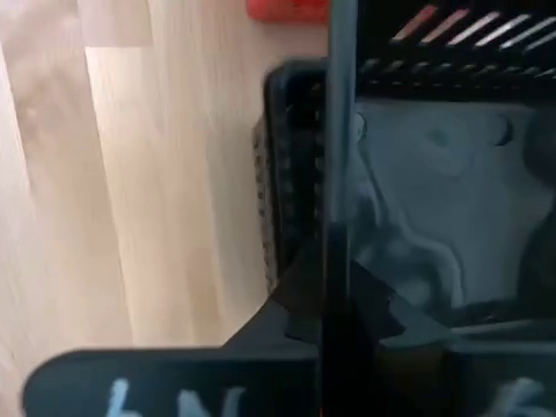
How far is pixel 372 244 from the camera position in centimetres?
25.6

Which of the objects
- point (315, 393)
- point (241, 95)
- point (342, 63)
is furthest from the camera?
point (241, 95)

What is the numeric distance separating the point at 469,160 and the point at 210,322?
0.788 ft

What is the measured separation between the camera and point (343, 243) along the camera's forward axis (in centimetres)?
7.6

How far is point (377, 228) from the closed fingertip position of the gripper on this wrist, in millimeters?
157

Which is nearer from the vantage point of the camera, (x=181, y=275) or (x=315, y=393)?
(x=315, y=393)

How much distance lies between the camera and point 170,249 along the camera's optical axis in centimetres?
29.8

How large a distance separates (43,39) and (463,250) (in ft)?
1.077

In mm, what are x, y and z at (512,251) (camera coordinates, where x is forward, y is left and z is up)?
(284, -181, -34)

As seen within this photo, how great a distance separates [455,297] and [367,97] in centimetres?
16.2

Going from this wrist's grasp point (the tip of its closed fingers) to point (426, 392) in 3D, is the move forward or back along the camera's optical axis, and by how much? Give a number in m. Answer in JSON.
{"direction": "back", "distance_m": 0.067}

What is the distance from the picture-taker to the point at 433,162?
258 mm

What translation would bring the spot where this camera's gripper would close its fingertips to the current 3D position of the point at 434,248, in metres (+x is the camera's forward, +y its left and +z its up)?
(0.160, -0.102, -0.010)

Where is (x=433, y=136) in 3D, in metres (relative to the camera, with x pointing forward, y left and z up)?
(0.254, -0.107, 0.049)

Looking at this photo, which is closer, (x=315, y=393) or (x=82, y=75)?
(x=315, y=393)

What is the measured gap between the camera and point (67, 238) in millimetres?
267

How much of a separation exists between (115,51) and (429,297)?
0.288 m

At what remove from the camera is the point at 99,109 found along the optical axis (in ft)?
0.875

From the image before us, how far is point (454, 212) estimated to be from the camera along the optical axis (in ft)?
0.880

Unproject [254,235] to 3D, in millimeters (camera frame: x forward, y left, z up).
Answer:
(325, 20, -24)

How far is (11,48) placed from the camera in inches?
9.54

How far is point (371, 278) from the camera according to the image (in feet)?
0.281

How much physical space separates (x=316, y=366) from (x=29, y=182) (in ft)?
0.921

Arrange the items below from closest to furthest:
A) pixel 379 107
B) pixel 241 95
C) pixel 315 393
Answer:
pixel 315 393
pixel 379 107
pixel 241 95

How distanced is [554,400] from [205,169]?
284mm

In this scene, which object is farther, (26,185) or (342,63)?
(26,185)

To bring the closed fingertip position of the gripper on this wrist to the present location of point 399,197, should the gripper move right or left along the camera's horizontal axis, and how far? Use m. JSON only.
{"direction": "right", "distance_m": 0.072}
